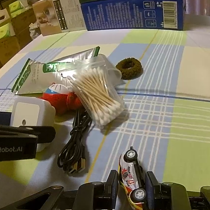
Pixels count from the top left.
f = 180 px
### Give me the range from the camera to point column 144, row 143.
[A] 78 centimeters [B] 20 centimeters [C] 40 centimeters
[B]

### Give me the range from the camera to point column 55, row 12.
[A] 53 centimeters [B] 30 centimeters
[A]

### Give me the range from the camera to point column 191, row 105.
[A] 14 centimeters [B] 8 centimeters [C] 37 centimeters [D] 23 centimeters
[D]

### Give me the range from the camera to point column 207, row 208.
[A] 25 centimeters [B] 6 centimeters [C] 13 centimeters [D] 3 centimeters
[B]

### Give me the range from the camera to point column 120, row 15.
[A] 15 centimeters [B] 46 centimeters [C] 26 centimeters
[B]

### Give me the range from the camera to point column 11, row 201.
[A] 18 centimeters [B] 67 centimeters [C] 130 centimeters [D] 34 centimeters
[A]

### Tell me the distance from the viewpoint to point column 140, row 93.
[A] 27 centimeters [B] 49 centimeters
[A]

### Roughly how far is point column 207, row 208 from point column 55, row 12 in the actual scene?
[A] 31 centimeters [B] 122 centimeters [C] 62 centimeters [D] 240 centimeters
[C]

